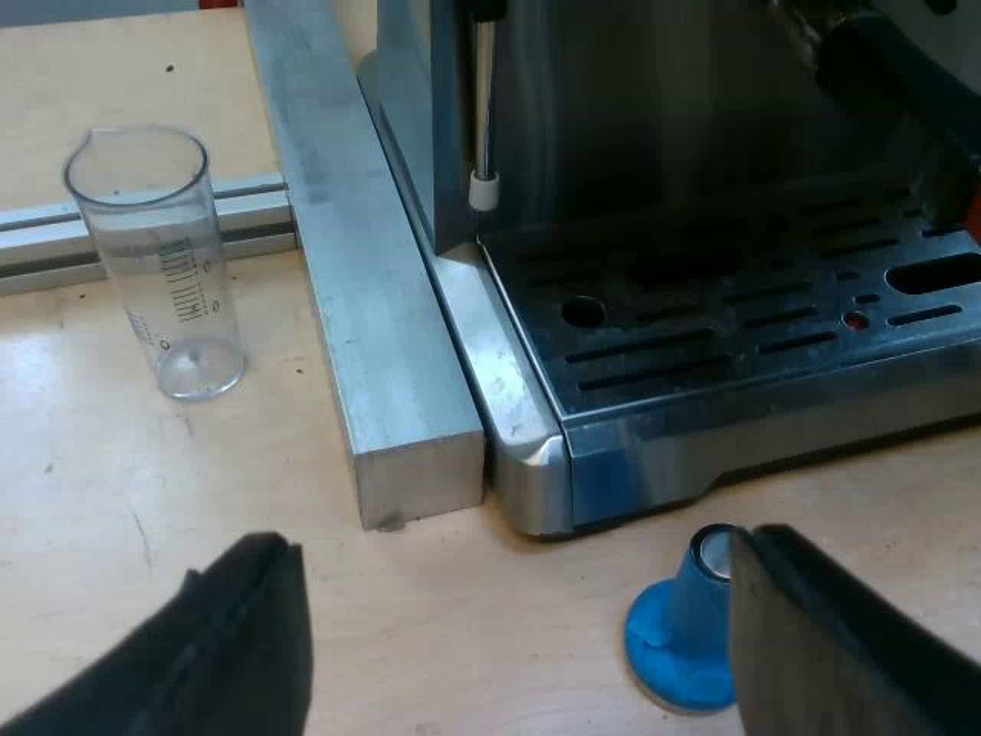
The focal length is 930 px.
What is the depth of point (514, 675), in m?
0.345
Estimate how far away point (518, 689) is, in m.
0.341
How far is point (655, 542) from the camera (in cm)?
38.5
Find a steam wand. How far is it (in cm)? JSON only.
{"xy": [485, 108], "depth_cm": 36.4}
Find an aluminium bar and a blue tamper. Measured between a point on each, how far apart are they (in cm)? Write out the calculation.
Aluminium bar: at (360, 292), depth ≈ 40.5 cm
Blue tamper: at (685, 637), depth ≈ 32.5 cm
Offset in the image plane ≈ 18.0 cm
Depth offset = 40.5 − 32.5 = 8.0 cm
Total distance = √(offset in the image plane² + depth offset²) = √(18.0² + 8.0²) = 19.7 cm
